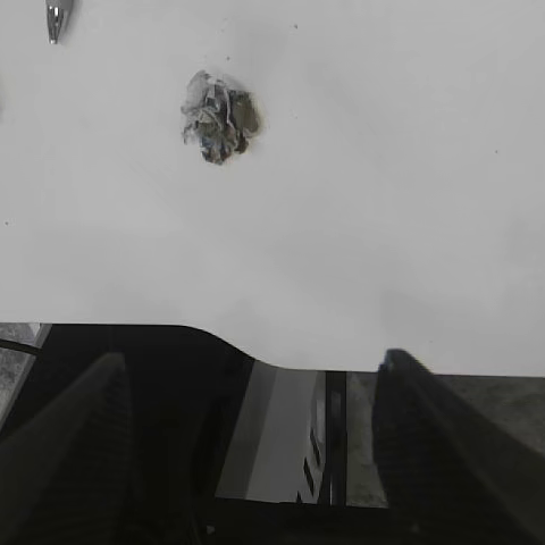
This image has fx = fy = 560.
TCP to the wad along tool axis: 148 mm
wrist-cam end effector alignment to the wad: left 10 mm, up 25 mm
